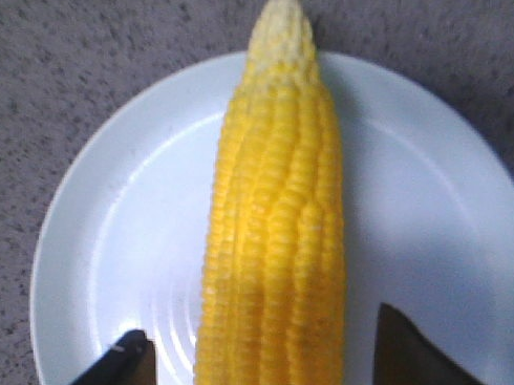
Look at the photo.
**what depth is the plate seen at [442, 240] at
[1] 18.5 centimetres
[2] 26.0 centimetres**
[1]

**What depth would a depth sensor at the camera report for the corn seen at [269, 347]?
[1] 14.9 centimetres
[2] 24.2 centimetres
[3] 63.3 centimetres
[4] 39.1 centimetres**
[1]

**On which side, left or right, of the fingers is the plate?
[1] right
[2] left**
[1]

